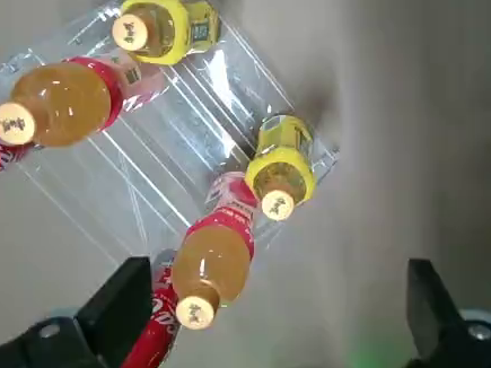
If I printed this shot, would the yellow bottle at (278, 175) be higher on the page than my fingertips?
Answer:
yes
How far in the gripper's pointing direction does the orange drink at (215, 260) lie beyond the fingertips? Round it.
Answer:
8 in
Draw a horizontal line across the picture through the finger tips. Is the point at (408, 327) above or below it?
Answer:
below
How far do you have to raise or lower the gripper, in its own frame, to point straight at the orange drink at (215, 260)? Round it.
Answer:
3 in down
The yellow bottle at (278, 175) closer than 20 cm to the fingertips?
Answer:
no
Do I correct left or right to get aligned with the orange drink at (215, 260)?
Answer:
left
